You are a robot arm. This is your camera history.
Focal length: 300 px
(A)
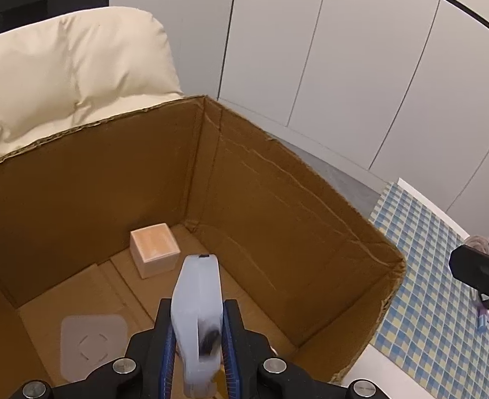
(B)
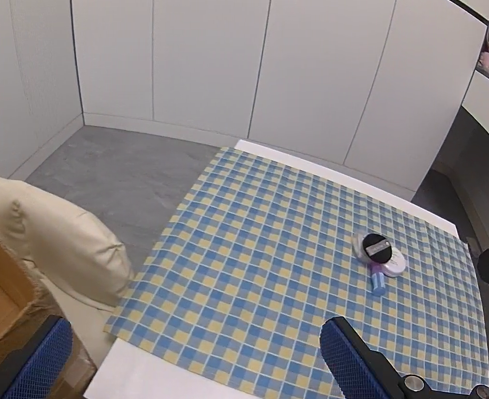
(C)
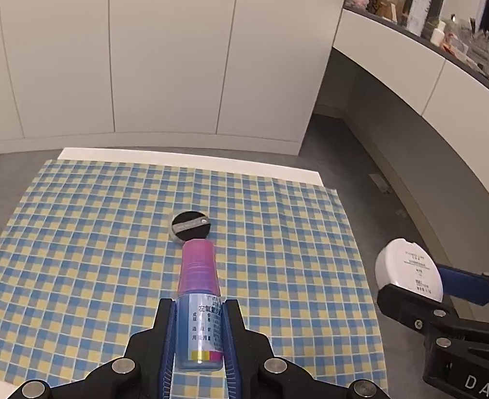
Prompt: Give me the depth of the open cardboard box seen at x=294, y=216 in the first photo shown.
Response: 30.6 cm

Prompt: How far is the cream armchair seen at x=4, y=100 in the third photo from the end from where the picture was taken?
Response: 29.7 cm

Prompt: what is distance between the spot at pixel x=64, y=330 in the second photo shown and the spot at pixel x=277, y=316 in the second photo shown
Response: 28.8 cm

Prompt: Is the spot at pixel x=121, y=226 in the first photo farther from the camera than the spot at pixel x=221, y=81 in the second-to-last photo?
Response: Nope

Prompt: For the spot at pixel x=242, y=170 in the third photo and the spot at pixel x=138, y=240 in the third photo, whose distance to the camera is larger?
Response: The spot at pixel x=242, y=170 in the third photo

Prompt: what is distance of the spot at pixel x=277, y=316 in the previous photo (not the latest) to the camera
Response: 33.6 cm

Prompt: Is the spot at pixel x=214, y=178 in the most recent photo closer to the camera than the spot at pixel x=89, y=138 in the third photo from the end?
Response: Nope

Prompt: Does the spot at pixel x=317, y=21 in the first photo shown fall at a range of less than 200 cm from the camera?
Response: Yep

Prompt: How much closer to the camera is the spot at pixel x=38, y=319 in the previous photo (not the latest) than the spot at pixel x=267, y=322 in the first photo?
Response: 24.2 cm

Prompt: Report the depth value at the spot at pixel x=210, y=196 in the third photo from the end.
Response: 39.5 cm

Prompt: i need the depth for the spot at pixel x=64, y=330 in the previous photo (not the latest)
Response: 8.5 cm

